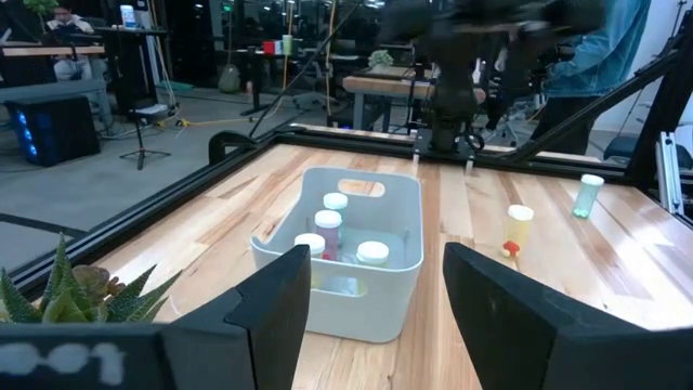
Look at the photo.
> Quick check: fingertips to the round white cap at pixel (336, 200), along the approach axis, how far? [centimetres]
31.5 cm
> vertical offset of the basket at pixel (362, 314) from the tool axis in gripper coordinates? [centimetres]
Down: 13.2 cm
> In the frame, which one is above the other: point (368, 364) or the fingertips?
The fingertips
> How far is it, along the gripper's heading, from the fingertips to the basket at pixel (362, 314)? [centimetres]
14.1 cm
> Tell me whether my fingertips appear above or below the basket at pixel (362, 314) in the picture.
Above
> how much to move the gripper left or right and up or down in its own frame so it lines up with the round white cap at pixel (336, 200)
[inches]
Left: 1.1 in, down: 3.8 in
